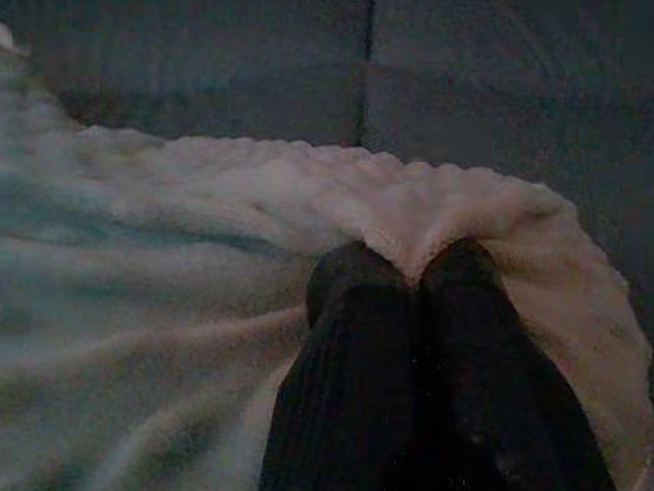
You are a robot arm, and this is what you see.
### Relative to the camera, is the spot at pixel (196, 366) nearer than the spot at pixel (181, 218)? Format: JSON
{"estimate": true}

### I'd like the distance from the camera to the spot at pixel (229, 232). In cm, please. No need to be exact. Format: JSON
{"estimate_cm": 11}

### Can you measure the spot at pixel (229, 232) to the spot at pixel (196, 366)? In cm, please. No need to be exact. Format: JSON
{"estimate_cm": 3}

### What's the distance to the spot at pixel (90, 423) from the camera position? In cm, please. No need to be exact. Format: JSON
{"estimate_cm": 9}

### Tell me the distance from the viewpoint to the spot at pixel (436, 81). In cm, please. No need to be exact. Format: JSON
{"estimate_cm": 44}

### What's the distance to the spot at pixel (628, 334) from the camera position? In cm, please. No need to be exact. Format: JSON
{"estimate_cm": 11}

